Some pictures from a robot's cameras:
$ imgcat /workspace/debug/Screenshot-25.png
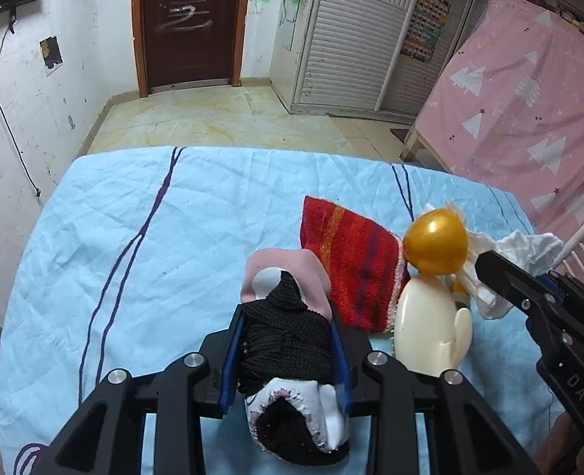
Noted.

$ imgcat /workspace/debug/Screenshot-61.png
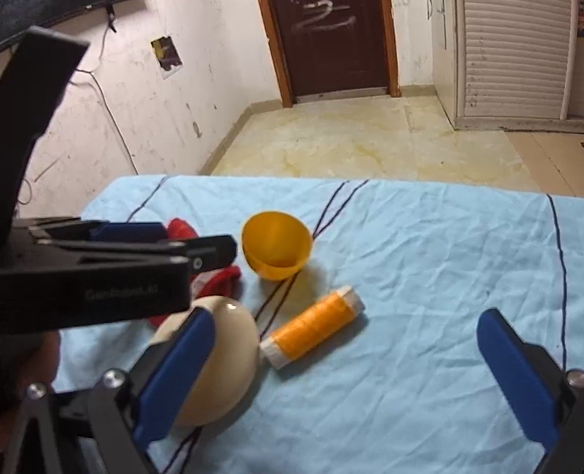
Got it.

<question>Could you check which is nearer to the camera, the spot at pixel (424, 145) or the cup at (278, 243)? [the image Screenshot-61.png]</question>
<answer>cup at (278, 243)</answer>
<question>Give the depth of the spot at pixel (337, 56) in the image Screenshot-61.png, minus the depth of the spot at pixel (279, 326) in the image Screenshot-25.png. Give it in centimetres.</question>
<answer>196.3</answer>
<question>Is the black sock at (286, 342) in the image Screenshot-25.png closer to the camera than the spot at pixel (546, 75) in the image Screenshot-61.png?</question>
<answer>yes</answer>
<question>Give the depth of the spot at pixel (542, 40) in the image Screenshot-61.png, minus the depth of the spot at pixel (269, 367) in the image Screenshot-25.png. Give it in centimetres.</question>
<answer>98.7</answer>
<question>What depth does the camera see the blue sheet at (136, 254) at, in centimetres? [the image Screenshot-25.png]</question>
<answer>14.2</answer>
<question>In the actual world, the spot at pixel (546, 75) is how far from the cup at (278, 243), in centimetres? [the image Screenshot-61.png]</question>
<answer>195.6</answer>
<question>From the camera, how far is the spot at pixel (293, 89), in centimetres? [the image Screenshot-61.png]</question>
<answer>231.0</answer>
